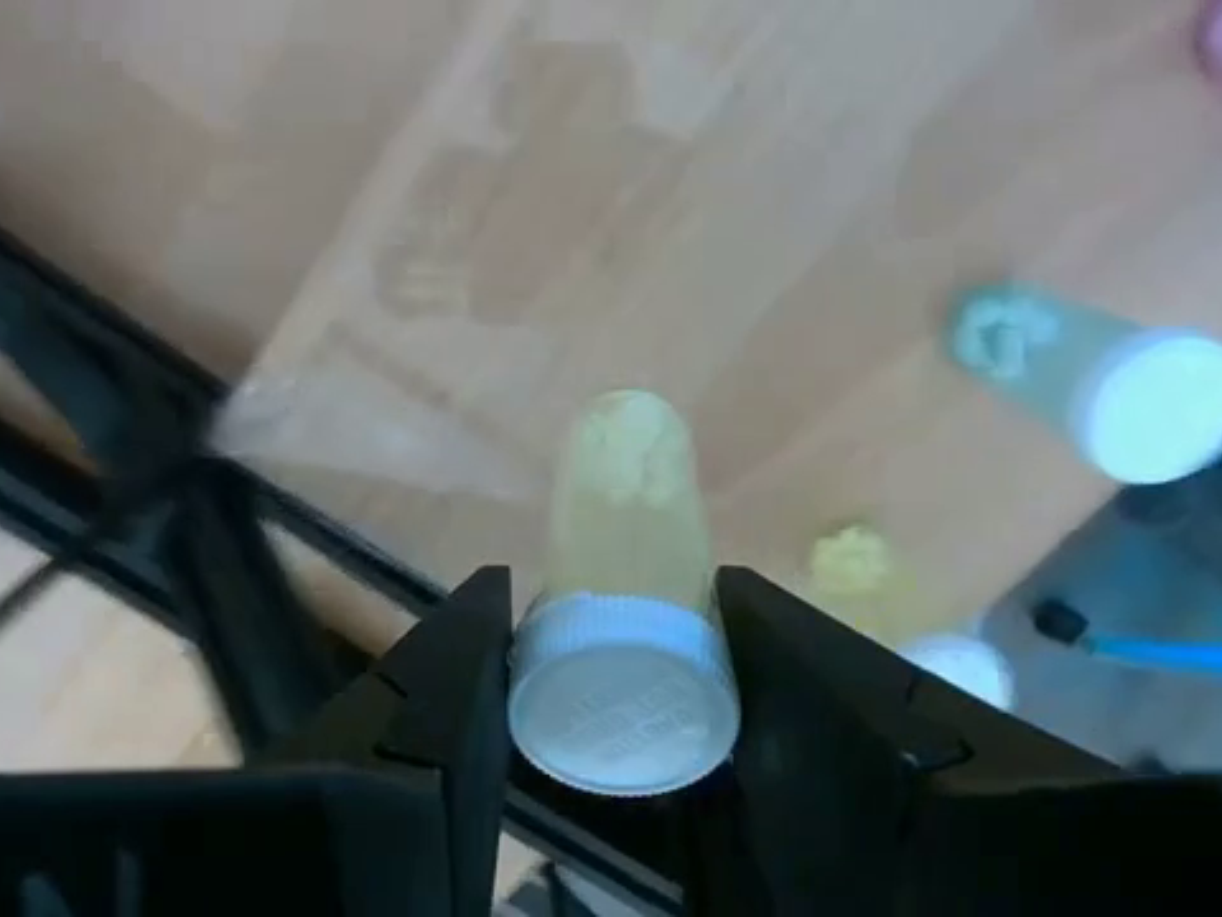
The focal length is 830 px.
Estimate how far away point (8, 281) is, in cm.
22.2
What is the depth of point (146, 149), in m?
0.23
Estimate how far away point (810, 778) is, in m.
0.07
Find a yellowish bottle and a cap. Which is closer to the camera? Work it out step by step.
Yellowish bottle: pixel (622, 704), depth ≈ 9.1 cm
Cap: pixel (1159, 416), depth ≈ 13.9 cm
Compare the depths: 9.1 < 13.9
Closer: yellowish bottle
